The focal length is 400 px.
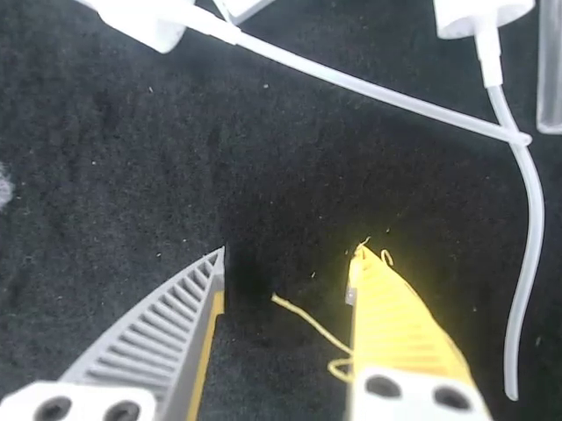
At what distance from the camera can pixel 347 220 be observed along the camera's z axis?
12.8 centimetres

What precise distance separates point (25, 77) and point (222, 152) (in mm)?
65

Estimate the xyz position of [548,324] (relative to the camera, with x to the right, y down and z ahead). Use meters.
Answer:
(0.091, 0.039, 0.130)

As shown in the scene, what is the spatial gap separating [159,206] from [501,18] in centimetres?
11.4

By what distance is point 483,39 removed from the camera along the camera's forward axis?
0.113 m

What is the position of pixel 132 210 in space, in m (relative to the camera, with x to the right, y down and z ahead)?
(-0.044, 0.002, 0.127)

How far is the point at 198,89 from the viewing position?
124 mm

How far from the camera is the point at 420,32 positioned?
12.2 centimetres

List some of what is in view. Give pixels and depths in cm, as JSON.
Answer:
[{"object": "bench", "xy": [106, 159], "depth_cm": 12.6}]

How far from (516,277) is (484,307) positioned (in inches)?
0.55

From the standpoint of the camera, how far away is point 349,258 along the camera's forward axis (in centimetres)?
12.9

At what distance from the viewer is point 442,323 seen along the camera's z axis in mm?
131

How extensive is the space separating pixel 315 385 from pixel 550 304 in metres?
0.081

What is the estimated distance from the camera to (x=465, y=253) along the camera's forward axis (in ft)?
0.421

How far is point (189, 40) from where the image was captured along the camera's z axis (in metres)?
0.123
